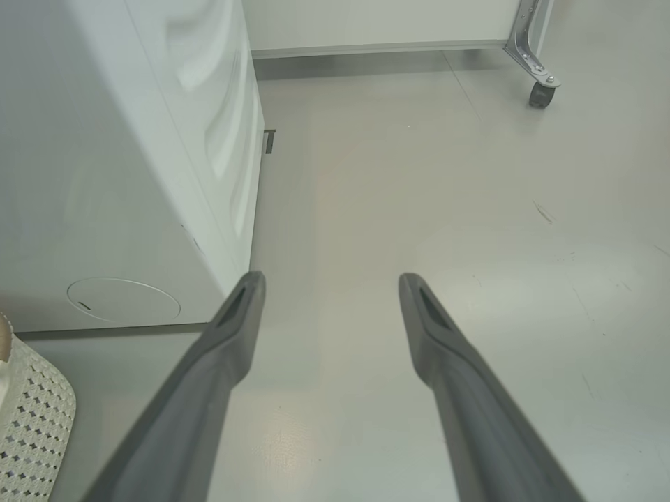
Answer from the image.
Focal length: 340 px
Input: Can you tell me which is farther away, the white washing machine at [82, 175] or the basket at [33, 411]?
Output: basket
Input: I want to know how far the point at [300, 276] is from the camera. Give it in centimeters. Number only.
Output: 46.0
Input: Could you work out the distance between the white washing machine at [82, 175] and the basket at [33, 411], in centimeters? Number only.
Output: 22.7
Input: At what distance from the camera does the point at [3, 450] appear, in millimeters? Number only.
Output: 244
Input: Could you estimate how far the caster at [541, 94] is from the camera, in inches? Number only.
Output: 27.5
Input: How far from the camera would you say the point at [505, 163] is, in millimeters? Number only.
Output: 603
